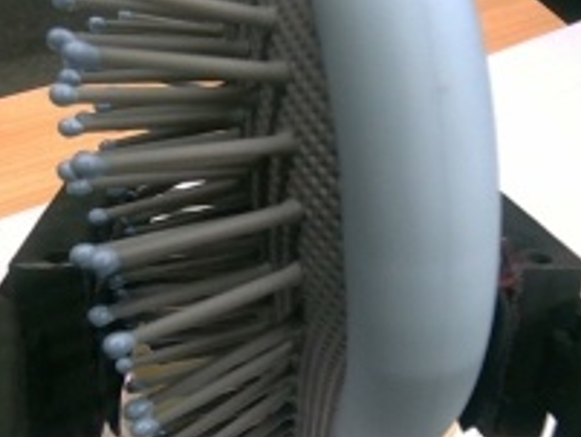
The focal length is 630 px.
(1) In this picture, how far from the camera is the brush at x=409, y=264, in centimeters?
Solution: Around 6.7 cm.
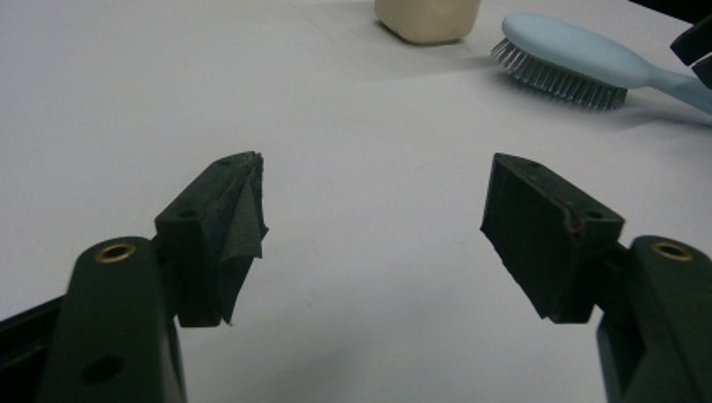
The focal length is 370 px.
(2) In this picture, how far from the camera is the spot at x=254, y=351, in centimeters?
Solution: Around 12.6 cm.
